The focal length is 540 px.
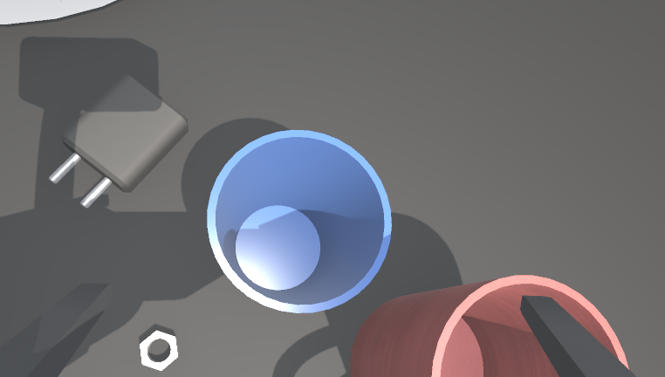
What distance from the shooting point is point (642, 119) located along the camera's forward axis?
360 millimetres

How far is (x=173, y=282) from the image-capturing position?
0.27m

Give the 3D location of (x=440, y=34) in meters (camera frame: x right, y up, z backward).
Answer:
(0.068, 0.097, -0.342)

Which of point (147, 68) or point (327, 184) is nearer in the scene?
point (327, 184)

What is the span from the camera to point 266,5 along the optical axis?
0.32 meters

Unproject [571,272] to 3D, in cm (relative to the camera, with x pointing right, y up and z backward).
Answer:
(14.1, -5.0, -32.0)

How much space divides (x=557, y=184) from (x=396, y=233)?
0.11m

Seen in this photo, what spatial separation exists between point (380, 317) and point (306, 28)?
17.2 cm

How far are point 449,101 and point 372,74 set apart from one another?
5.1 centimetres

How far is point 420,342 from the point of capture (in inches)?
7.70

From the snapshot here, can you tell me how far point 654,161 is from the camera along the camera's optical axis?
0.35m

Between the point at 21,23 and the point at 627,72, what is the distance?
0.37 m

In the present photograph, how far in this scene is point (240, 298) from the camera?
276 millimetres

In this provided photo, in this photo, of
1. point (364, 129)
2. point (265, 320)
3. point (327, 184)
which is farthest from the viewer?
point (364, 129)

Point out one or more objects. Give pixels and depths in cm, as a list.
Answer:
- mug [474,347]: 29.2 cm
- plug [122,136]: 26.4 cm
- cup [299,221]: 28.9 cm
- nut [146,350]: 25.3 cm

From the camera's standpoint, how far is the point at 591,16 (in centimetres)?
37.2

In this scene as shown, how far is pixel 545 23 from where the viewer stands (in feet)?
1.19

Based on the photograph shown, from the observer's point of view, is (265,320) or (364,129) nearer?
(265,320)
